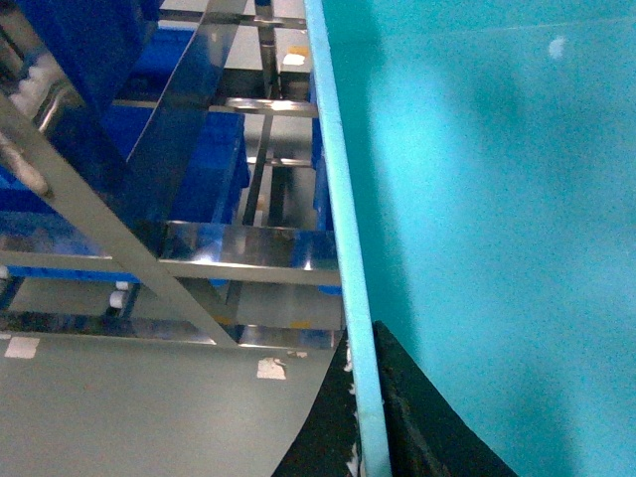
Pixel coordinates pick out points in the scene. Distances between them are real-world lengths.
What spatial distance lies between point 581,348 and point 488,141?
0.320 ft

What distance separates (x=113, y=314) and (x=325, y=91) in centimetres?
74.9

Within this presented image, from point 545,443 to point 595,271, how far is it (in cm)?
7.5

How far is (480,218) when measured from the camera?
0.17m

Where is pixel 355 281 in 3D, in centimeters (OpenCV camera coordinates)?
(0.6, 0.7, 8.1)

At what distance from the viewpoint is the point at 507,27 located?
0.639 feet

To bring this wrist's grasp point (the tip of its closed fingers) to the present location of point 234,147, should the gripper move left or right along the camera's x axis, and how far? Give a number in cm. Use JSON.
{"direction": "left", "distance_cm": 17.7}

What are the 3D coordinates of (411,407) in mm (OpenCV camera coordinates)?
(15, 28, 70)

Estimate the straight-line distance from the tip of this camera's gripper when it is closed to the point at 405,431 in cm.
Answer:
3.2

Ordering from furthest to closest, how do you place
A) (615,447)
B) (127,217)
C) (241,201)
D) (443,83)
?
(241,201), (127,217), (443,83), (615,447)

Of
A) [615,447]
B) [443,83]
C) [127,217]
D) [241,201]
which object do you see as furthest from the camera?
[241,201]

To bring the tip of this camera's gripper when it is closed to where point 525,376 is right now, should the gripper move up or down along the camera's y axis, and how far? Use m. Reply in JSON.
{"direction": "down", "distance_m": 0.030}

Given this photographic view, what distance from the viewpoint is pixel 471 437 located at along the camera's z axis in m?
0.07

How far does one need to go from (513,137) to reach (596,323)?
0.292 ft

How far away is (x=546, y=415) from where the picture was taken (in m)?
0.15

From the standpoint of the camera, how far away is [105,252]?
1.012 feet

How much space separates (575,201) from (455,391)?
101mm

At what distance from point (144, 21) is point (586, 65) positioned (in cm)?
48.1

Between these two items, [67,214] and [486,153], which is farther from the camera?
[67,214]

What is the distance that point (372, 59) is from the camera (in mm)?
194

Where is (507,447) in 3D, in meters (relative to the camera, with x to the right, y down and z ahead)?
(0.069, 0.077, 0.150)

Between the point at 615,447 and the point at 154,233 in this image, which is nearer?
the point at 615,447

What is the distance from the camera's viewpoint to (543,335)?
0.16m

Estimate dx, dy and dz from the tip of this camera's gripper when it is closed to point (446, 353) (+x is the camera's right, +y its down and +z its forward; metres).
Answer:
(0.040, 0.020, 0.058)

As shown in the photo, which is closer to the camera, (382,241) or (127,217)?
(382,241)

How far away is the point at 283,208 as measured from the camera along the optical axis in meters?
1.06

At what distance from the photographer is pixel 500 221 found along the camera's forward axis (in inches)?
6.90
